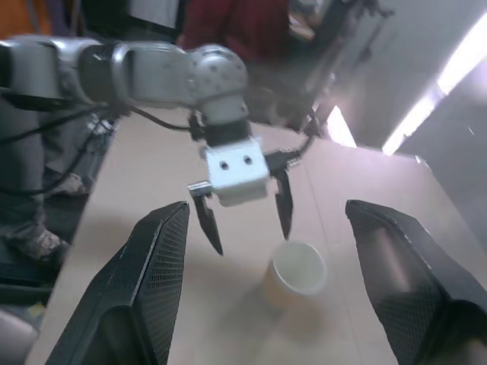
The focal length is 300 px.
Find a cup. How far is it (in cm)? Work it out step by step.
Position in the image: (294, 277)
Edge pixels: (262, 287), (322, 258)
Apparent size = sqrt((322 - 262)^2 + (287 - 258)^2) = 67 px
Physical size: about 9.1 cm
Distance = focal length * physical size / apparent size = 300 * 9.1 / 67 = 40.7 cm
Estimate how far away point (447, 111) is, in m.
1.005
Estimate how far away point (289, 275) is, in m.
0.431
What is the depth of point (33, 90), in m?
0.277
